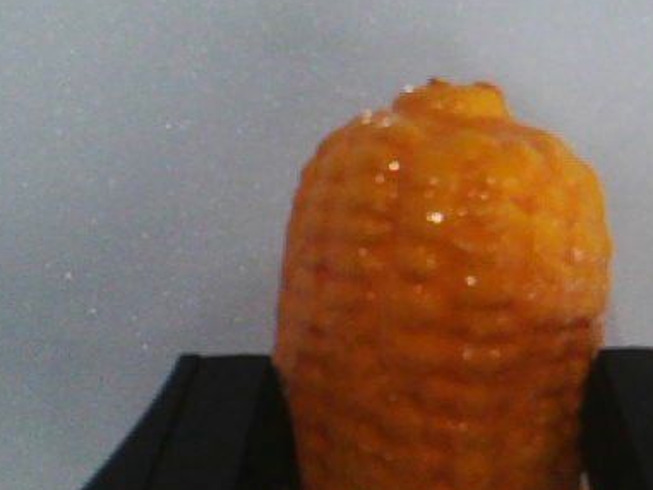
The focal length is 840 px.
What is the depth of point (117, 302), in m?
0.150
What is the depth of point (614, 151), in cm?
15.2
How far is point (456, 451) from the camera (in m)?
0.100
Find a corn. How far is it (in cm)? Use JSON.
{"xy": [443, 365], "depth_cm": 9.9}
